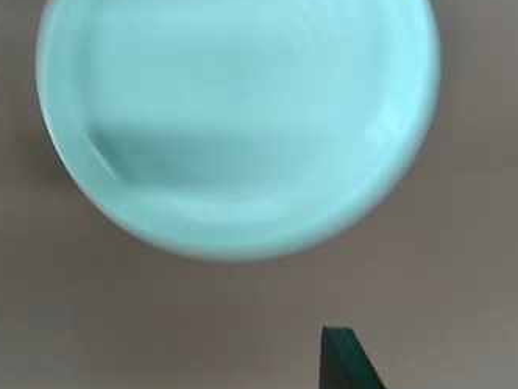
How far does the hand have to reach forward to get level with the green plate at <237, 50>? Use meters. Format: JSON
Answer:
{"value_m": 0.136}
Could you work out how far sideways the hand must move to line up with the green plate at <237, 50>? Use meters. Format: JSON Use signs: + is right.
Answer:
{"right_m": 0.037}
